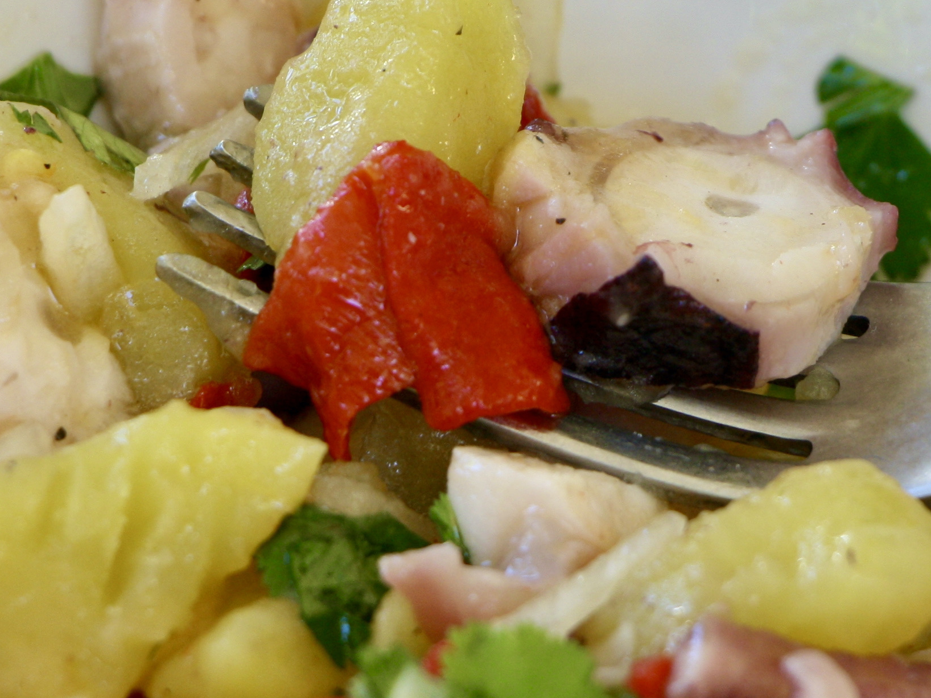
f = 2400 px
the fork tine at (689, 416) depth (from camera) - 22.5 cm.
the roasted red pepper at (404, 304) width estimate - 2.6 cm.
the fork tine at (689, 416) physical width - 0.3 cm.
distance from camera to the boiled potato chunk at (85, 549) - 19.3 cm.
